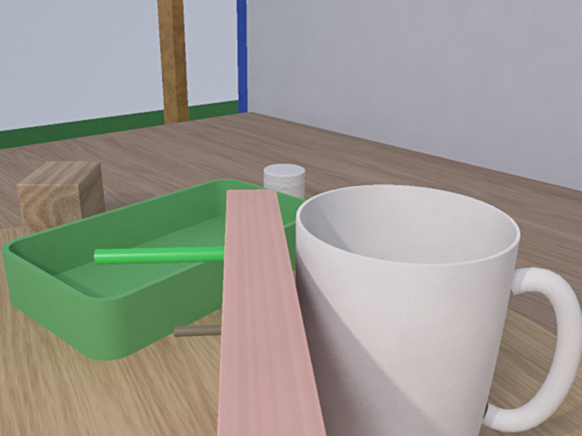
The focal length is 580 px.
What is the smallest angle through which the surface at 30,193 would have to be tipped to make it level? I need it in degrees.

90

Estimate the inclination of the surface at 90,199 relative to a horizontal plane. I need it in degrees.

90

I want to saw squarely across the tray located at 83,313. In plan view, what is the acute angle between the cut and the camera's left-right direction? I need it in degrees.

40

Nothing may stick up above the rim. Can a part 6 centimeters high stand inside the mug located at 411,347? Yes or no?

Yes.

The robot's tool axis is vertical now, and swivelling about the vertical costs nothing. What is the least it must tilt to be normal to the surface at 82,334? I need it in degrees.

90

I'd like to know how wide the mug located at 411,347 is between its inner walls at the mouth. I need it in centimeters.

9

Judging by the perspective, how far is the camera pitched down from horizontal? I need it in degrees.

21

